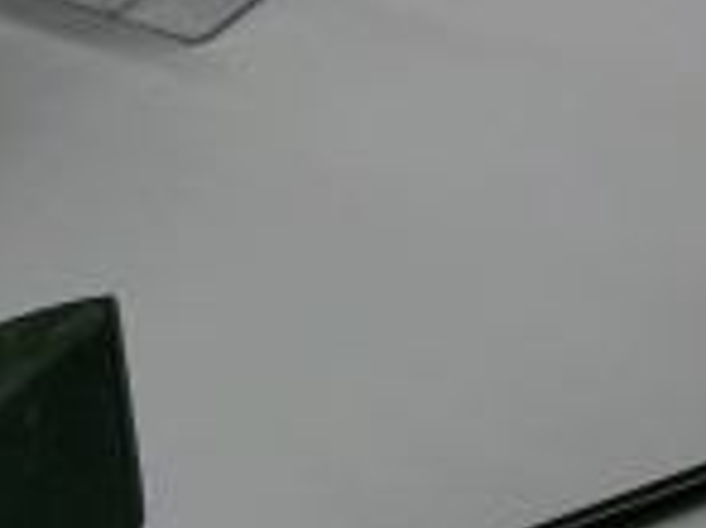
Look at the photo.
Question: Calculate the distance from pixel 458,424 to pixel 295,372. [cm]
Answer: 4.4 cm.

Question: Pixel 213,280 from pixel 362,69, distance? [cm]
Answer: 9.7 cm.

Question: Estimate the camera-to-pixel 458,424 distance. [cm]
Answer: 23.9 cm.

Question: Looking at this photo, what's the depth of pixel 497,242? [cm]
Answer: 27.8 cm.

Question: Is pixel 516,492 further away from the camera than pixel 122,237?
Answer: No.

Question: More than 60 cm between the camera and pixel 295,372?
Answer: No.

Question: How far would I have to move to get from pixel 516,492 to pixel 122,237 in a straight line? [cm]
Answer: 14.2 cm.

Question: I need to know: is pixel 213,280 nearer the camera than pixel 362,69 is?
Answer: Yes.

